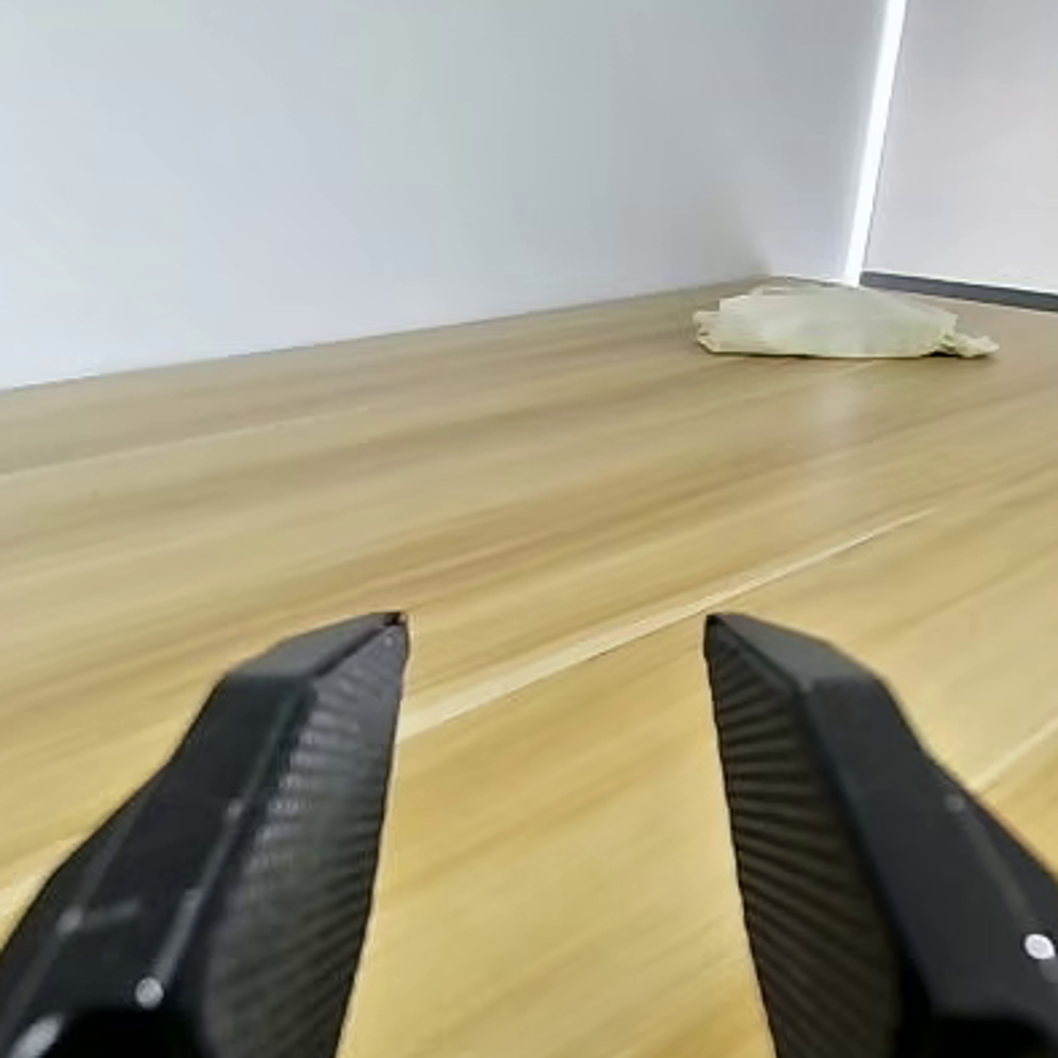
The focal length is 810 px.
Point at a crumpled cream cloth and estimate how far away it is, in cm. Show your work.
Pixel: (839, 323)
Endpoints: (694, 319), (959, 319)
Size in pixels = 959 - 694 = 265 px
Real size: about 20.2 cm
Depth = focal length * real size / size in pixels = 810 * 20.2 / 265 = 61.7 cm
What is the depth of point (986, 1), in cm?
80.5
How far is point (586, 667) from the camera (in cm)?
29.1
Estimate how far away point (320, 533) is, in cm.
38.5
